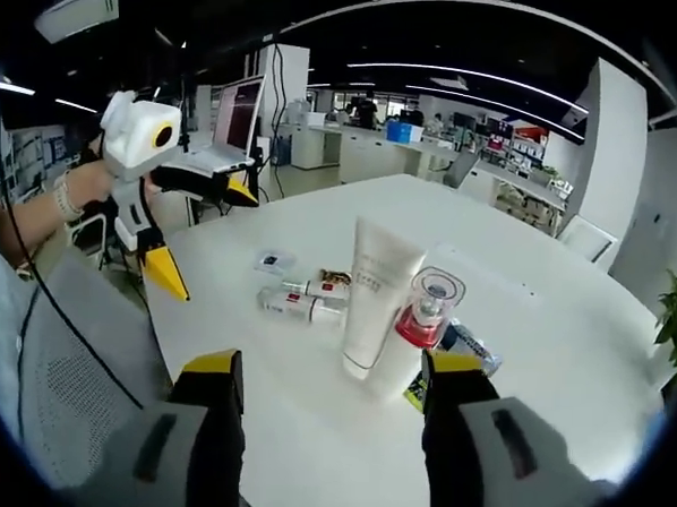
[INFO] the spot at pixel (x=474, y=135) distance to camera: 404.5 centimeters
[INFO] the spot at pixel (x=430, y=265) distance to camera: 47.5 centimeters
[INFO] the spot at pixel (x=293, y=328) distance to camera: 31.5 centimeters
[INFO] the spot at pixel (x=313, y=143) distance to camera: 342.6 centimeters
